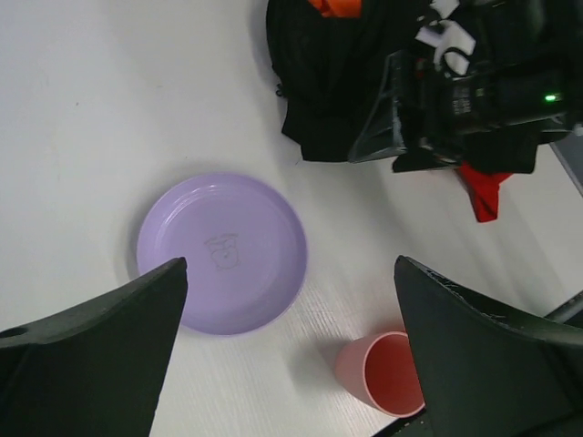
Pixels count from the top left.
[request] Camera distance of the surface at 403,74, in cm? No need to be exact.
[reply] The estimated depth of the surface at 403,74 from the camera is 35cm.
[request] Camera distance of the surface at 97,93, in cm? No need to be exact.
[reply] The estimated depth of the surface at 97,93 from the camera is 46cm.
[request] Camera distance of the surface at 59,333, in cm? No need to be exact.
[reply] The estimated depth of the surface at 59,333 from the camera is 7cm.
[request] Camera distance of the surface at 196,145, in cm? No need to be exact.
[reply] The estimated depth of the surface at 196,145 from the camera is 48cm.
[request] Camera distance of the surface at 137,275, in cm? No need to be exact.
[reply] The estimated depth of the surface at 137,275 from the camera is 40cm.
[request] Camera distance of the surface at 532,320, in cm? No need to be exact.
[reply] The estimated depth of the surface at 532,320 from the camera is 8cm.
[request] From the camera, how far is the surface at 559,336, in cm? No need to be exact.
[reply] The surface at 559,336 appears at a camera distance of 7cm.
